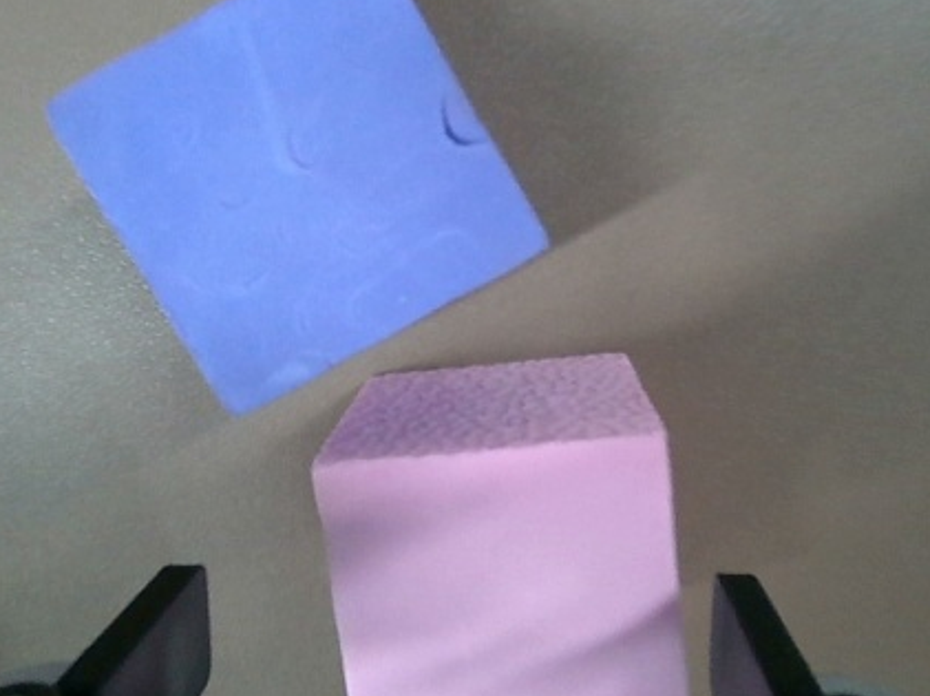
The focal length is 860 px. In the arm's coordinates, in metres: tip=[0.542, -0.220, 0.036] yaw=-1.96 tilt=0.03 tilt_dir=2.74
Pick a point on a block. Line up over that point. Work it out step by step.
Block: at (303, 184)
Spot straight below the gripper: (461, 616)
Error right in the picture ~ -0.020 m
Error up in the picture ~ 0.083 m
Picture right, in the arm's axes = (cos(yaw), sin(yaw)) = (cos(-1.96), sin(-1.96)) = (-0.379, -0.925)
Picture up, in the arm's axes = (-sin(yaw), cos(yaw)) = (0.925, -0.379)
Move = error right * picture right + error up * picture up = -0.020 * (-0.379, -0.925) + 0.083 * (0.925, -0.379) = (0.084, -0.013) m
Goal = tip + move = (0.542, -0.220) + (0.084, -0.013) = (0.626, -0.233) m
Length of the move = sqrt(0.084**2 + (-0.013)**2) = 0.085 m
Lined up already (within 0.02 m)? 0.085 >= 0.02, so no
